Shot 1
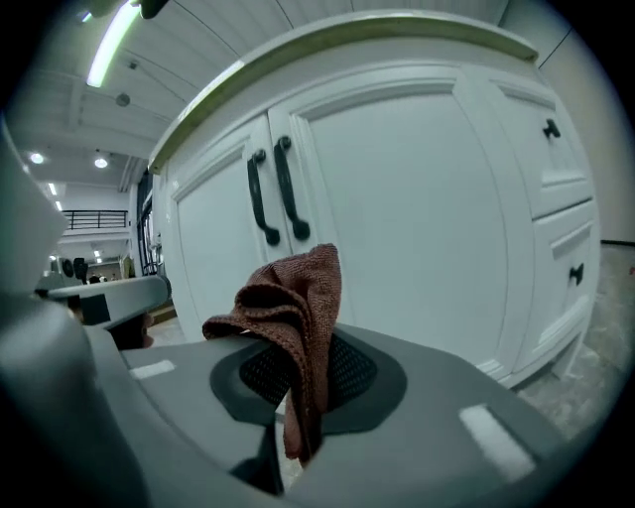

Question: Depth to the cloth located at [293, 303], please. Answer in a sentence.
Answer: The cloth located at [293, 303] lies at roughly 80 mm from the camera.

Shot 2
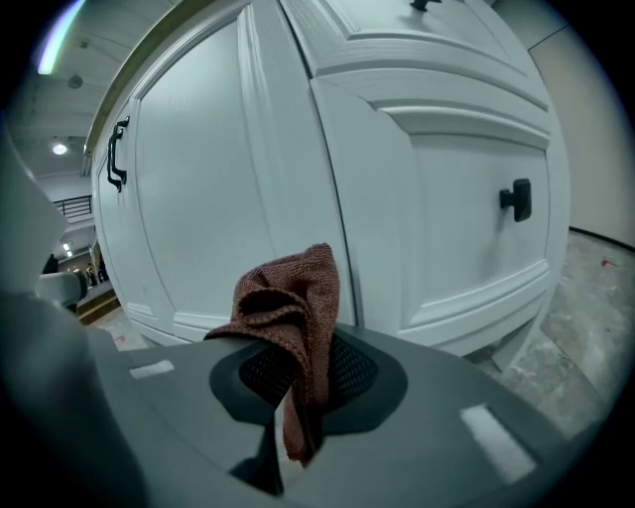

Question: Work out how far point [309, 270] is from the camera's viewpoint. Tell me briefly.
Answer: The depth of point [309, 270] is 90 mm.

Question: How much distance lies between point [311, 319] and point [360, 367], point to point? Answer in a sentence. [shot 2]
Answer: Measured point to point, point [311, 319] and point [360, 367] are 37 mm apart.

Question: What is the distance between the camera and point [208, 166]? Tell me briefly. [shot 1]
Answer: The depth at point [208, 166] is 197 mm.

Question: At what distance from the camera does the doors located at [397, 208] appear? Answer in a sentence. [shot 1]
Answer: The distance between the camera and the doors located at [397, 208] comes out to 130 mm.

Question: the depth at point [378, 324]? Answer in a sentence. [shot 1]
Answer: From where the picture was taken, point [378, 324] is about 142 mm away.

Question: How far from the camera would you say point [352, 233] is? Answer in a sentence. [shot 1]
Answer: The distance between the camera and point [352, 233] comes out to 144 mm.

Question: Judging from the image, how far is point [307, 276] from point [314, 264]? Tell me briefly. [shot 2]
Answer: Between point [307, 276] and point [314, 264], the distance is 8 mm.

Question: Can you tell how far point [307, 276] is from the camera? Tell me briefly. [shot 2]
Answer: Point [307, 276] appears at a camera distance of 89 mm.

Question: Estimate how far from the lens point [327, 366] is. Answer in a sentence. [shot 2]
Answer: From where the picture was taken, point [327, 366] is about 86 mm away.

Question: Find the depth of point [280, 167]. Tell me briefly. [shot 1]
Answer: The camera sees point [280, 167] at a depth of 133 mm.

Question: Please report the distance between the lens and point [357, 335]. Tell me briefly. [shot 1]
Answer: Looking through the camera, point [357, 335] is about 77 mm away.

